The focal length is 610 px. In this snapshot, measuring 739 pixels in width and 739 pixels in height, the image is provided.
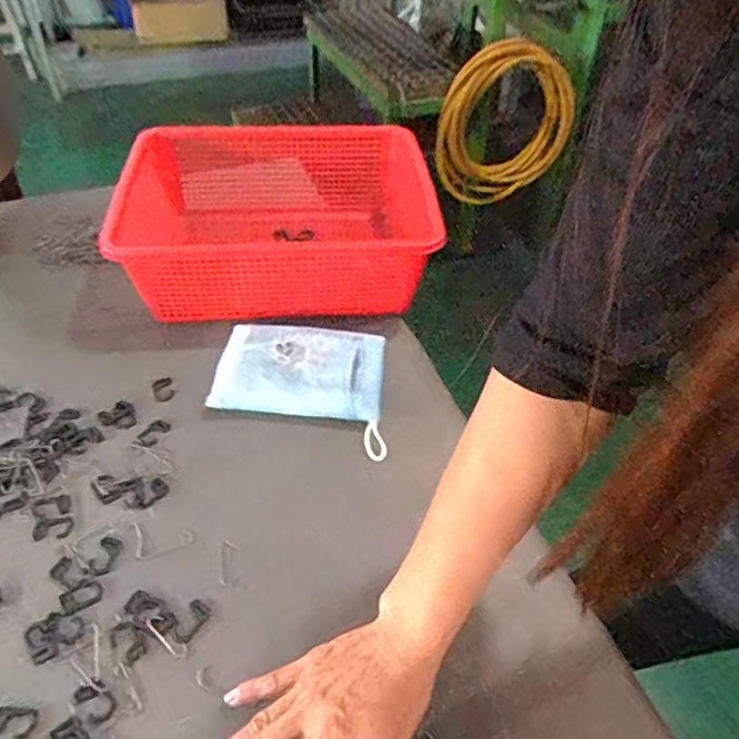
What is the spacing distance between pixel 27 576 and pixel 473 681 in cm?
34.7

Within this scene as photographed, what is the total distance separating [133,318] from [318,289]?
22.2 cm

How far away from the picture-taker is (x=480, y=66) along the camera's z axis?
1.533 meters

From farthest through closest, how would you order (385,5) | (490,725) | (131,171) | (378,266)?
(385,5) → (131,171) → (378,266) → (490,725)

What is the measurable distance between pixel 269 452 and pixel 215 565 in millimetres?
117

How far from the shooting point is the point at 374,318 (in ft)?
2.310

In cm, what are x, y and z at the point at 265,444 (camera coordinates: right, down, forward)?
(-9.8, 7.1, 57.2)

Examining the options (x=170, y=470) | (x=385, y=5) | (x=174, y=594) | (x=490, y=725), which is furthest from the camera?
(x=385, y=5)

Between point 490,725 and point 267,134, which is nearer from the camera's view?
point 490,725

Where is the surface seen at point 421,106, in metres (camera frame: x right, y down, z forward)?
(0.135, -0.678, 1.572)

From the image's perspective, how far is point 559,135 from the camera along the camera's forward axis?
1.665 metres

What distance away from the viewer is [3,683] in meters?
0.419

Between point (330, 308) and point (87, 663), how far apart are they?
0.402 m

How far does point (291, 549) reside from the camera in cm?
50.1

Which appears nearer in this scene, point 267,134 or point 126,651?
point 126,651

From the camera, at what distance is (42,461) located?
54.3 cm

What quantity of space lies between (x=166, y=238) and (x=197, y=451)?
1.210 ft

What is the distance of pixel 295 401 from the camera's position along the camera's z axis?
59.0 centimetres

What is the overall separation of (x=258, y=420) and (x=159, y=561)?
0.158m

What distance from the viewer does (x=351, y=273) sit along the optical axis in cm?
64.8

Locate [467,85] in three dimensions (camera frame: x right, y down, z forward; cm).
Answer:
(24.9, -72.3, 154.8)

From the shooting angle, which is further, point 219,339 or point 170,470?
point 219,339

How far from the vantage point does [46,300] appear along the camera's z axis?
70.9cm
